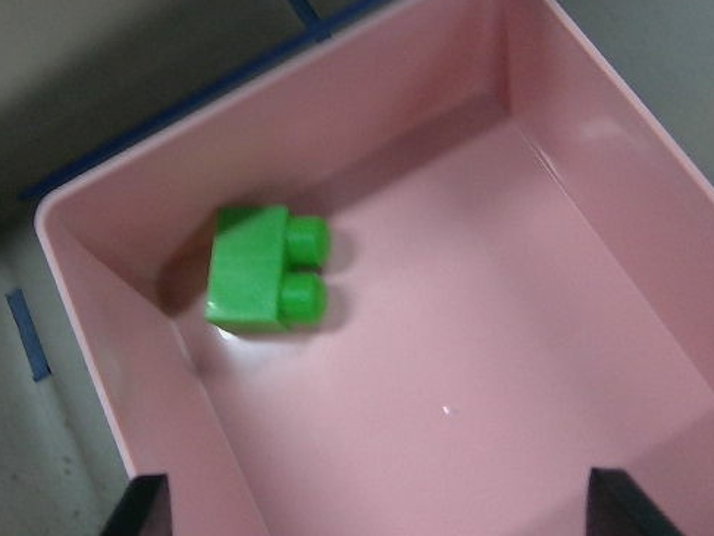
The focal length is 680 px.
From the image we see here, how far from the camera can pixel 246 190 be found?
36.3cm

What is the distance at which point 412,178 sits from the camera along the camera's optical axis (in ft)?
1.258

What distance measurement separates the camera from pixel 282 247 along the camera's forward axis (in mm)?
349

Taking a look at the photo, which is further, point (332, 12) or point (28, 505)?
point (332, 12)

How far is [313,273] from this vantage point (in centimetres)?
37.4

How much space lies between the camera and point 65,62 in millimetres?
446

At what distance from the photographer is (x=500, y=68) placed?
0.364 metres

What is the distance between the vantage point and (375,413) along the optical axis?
1.155ft

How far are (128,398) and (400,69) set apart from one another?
0.202 meters

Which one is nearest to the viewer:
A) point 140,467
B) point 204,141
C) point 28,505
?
point 140,467

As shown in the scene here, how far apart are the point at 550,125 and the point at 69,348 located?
291 millimetres

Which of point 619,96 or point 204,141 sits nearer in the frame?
point 619,96

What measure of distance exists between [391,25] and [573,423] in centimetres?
20.7

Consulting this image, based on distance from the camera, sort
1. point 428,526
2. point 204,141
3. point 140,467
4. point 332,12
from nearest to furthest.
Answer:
point 140,467
point 204,141
point 428,526
point 332,12

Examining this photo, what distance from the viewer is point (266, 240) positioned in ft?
1.152

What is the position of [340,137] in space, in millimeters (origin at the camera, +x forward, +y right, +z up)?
(364, -9, 70)

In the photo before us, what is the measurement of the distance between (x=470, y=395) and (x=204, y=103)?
0.237 meters

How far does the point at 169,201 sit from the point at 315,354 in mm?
110

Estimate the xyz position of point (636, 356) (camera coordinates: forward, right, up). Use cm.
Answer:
(34.1, 13.6, -4.3)

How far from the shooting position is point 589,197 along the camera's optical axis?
346 mm

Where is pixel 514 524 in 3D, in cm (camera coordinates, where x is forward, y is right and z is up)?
(33.0, 7.4, -12.1)

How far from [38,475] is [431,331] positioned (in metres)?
0.228

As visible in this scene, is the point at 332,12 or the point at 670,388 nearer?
the point at 670,388
